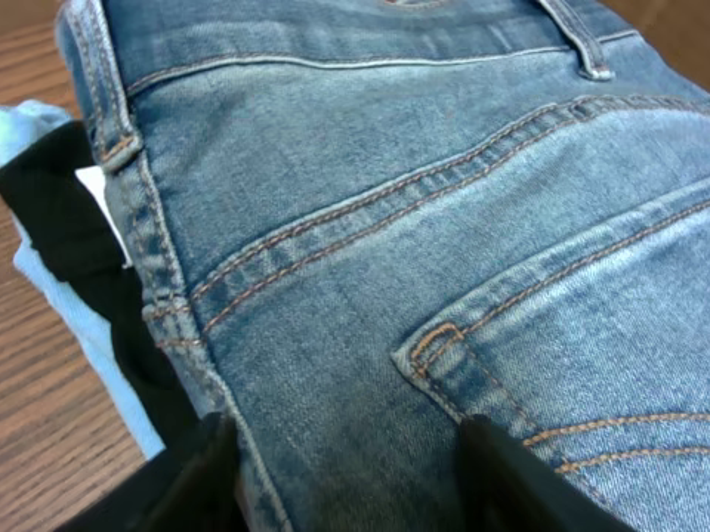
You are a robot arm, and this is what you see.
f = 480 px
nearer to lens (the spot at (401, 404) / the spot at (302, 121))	The spot at (401, 404)
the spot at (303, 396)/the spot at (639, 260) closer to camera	The spot at (303, 396)
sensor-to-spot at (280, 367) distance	9.2 cm
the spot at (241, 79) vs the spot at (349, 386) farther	The spot at (241, 79)
